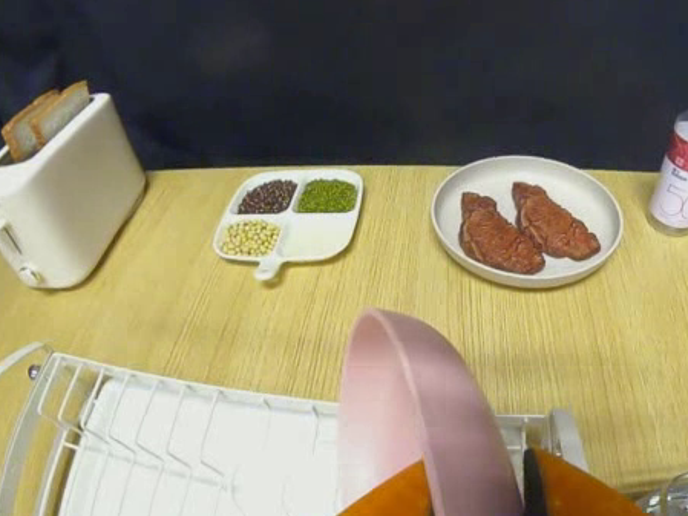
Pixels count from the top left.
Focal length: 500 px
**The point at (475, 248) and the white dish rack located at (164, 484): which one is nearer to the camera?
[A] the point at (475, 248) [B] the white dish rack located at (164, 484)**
B

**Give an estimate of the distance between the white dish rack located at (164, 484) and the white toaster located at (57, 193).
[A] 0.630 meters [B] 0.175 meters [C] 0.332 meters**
C

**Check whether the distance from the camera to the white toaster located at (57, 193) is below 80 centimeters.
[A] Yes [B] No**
A

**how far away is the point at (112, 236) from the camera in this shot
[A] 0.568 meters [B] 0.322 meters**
A

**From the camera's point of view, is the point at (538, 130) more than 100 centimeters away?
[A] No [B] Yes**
A

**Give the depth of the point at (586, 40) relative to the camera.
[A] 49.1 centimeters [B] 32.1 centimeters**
A

